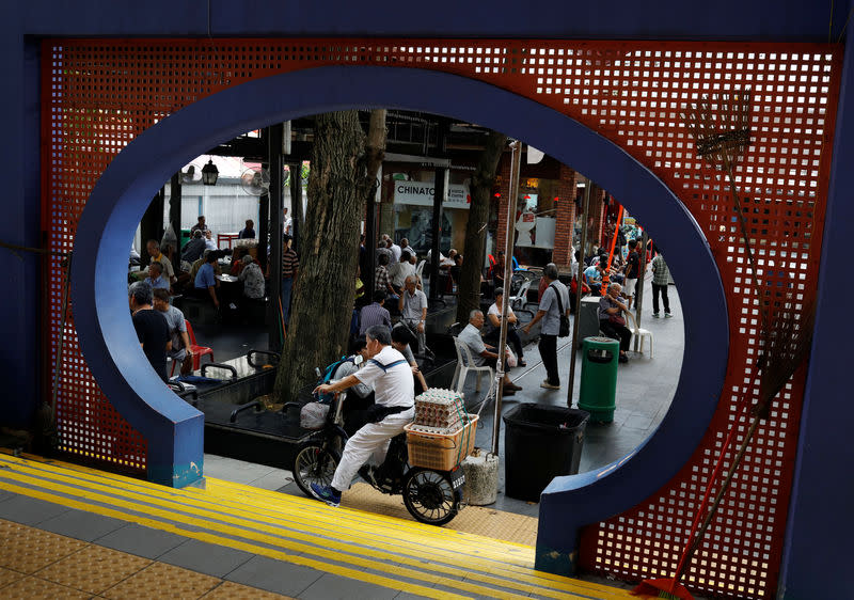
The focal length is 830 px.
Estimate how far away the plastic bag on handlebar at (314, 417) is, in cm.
710.9
